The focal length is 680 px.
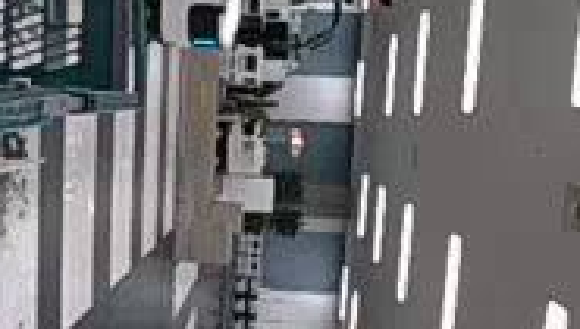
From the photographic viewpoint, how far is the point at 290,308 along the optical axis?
11830 mm

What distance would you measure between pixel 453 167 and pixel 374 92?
12.829ft

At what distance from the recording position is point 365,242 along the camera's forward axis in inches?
432.58

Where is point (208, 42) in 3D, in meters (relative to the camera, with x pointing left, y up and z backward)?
(0.455, 0.665, -3.736)

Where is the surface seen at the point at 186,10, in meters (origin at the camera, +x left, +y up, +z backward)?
(0.558, 0.814, -3.621)

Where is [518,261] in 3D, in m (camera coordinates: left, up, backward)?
(-1.562, -0.688, -4.996)

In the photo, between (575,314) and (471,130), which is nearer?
(575,314)

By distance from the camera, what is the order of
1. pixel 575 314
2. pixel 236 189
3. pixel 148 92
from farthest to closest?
pixel 236 189 → pixel 148 92 → pixel 575 314

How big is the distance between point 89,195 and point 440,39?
17.929 ft

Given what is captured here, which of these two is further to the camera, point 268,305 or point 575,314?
point 268,305

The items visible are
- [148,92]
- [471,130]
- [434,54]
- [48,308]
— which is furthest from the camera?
[434,54]

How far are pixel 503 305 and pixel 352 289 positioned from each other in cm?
593.8

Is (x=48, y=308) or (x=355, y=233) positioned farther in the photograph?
(x=355, y=233)

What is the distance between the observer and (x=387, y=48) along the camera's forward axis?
1076.4 cm

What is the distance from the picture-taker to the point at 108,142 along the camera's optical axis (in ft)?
12.699

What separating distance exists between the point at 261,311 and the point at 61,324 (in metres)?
8.994

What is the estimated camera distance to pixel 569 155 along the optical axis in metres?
4.349

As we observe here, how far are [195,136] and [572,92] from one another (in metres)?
3.872

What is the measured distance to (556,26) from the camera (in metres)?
4.717

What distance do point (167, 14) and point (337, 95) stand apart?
833.6cm

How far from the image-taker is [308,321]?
38.608 ft

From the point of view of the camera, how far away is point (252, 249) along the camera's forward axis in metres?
12.134

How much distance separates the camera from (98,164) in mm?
3683
